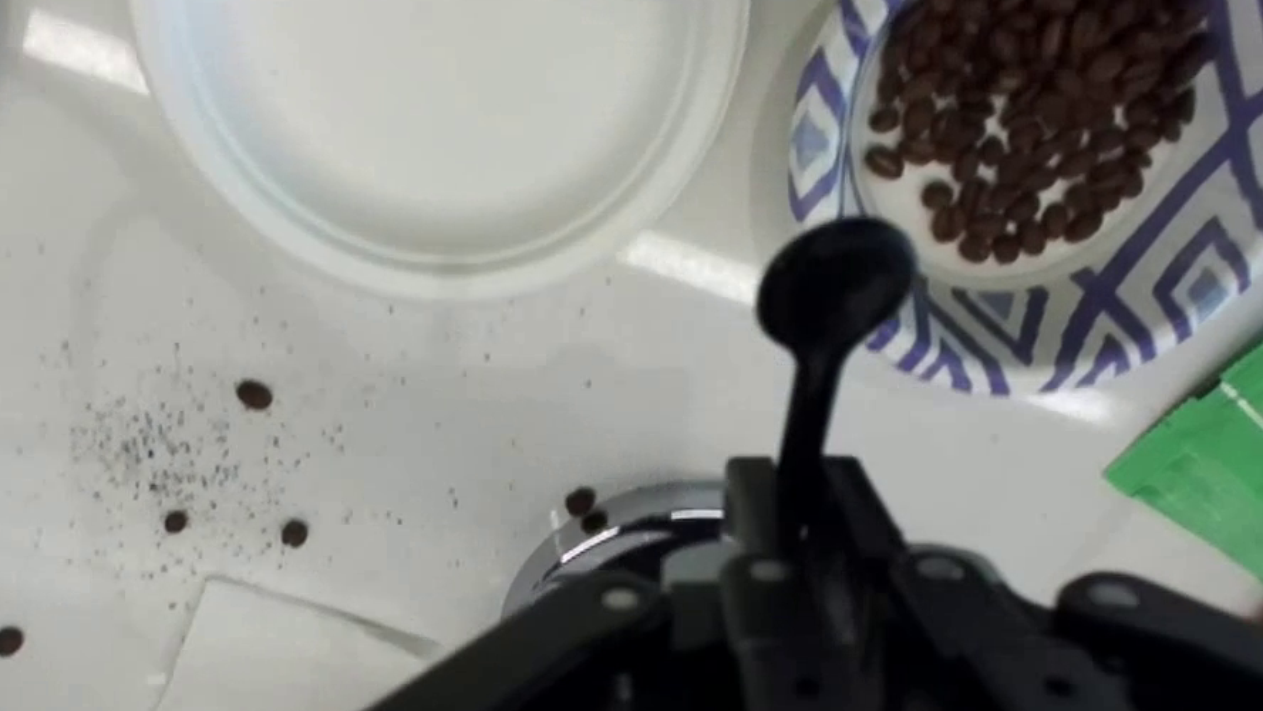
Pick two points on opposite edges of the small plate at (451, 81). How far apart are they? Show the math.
Physical size ≈ 14.4 cm
Edge pixels: (160, 105), (727, 105)
Size in the image = 727 − 160 = 567 px
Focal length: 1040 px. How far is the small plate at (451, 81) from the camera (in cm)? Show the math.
Distance from the camera = focal length × physical size ÷ size in the image = 1040 × 14.4 ÷ 567 = 26.4 cm
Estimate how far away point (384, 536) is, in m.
0.344
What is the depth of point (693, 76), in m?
0.275
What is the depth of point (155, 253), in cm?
28.9
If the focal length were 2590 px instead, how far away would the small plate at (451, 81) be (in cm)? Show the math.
Distance from the camera = focal length × physical size ÷ size in the image = 2590 × 14.4 ÷ 567 = 65.8 cm
